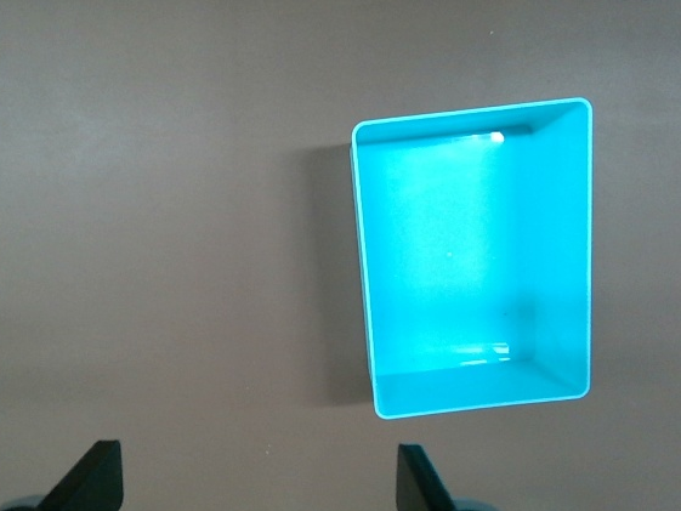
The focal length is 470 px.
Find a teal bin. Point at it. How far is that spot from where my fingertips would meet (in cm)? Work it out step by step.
Where the fingertips would meet: pixel (264, 454), depth ≈ 16.4 cm
Teal bin: pixel (475, 257), depth ≈ 59.8 cm
Forward = object depth - fingertip depth = 59.8 - 16.4 = 43.4 cm
Right of the fingertips ≈ 24.0 cm
Down from the fingertips ≈ -9.2 cm
Straight-line distance = sqrt(forward^2 + right^2 + down^2) = sqrt(43.4^2 + 24.0^2 + (-9.2)^2) = 50.4 cm
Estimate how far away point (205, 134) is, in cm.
56.9
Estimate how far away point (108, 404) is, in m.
0.63
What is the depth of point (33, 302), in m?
0.61
